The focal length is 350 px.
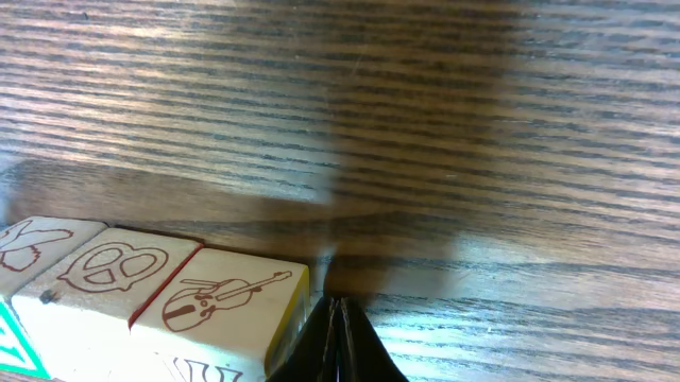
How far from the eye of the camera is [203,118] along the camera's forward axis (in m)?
0.078

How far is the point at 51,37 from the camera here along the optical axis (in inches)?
3.05

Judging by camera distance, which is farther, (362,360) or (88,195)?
(88,195)

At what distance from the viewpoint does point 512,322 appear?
0.085 metres

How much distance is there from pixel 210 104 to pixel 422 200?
0.051m

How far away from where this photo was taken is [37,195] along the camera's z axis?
0.102 m

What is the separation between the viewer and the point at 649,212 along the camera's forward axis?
0.217 ft

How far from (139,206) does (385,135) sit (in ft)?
0.231

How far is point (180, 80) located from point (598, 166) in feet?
0.285

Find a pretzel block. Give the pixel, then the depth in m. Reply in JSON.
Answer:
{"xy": [116, 268], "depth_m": 0.081}

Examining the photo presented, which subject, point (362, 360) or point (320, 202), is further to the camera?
point (320, 202)

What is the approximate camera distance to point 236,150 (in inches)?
3.15

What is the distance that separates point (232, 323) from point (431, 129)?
56 millimetres

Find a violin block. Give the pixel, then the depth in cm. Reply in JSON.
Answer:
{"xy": [225, 300], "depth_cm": 7.4}

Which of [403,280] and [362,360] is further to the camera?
[403,280]

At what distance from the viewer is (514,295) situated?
0.081 metres

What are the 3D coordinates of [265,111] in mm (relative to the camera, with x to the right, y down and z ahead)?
(-15, -17, 74)

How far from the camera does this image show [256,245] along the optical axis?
92 millimetres

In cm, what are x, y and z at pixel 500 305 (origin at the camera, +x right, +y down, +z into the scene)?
(4.0, 2.8, 8.4)
